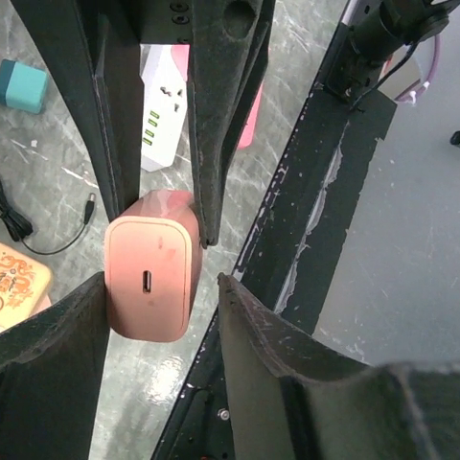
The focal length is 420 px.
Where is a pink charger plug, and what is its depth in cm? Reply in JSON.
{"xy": [153, 251], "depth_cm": 12.6}
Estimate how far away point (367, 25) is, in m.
0.53
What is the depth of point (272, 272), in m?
0.48
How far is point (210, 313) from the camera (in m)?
0.46
